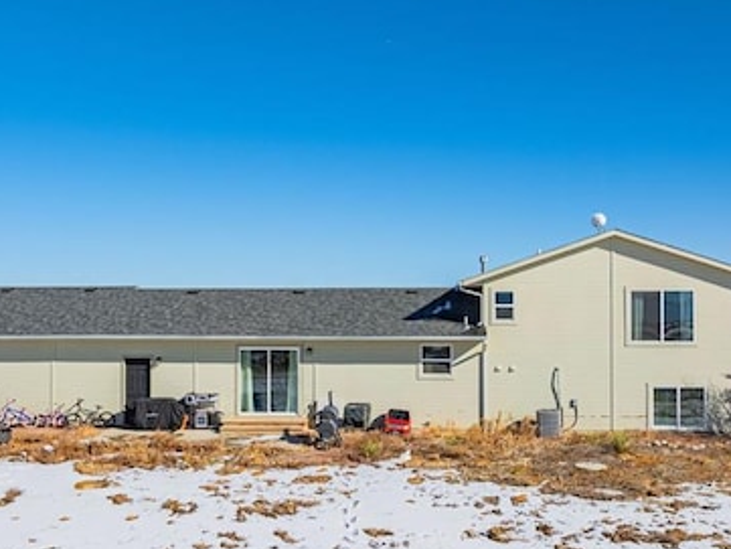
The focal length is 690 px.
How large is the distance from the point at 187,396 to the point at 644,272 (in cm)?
1239

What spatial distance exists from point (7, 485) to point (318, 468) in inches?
228

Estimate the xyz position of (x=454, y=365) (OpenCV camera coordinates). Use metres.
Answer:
(2.35, 2.42, 18.11)

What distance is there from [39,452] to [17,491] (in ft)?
9.46

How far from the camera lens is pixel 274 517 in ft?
34.0

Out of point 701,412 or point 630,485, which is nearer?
point 630,485

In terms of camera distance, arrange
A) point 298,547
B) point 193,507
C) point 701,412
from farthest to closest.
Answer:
point 701,412 > point 193,507 > point 298,547

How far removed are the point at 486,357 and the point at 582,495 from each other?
6431 mm

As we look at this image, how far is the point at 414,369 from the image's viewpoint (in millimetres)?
18208

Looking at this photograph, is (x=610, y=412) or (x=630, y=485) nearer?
(x=630, y=485)

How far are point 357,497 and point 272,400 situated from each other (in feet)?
23.5

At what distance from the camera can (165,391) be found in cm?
1822

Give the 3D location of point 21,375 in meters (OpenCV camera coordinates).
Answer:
(-9.24, 2.73, 18.03)

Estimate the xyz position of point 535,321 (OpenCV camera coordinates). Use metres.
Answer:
(4.44, 1.24, 18.06)

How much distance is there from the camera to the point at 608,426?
1785cm

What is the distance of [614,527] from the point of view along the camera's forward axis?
33.0 ft

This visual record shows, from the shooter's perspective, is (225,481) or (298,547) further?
(225,481)

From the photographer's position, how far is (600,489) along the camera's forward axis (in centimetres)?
1224

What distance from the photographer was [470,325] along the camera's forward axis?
18.5 metres

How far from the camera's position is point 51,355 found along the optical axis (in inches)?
711

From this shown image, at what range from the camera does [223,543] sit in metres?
9.17

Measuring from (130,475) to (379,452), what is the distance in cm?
517

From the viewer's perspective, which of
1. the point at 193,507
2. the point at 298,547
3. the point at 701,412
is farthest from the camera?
the point at 701,412
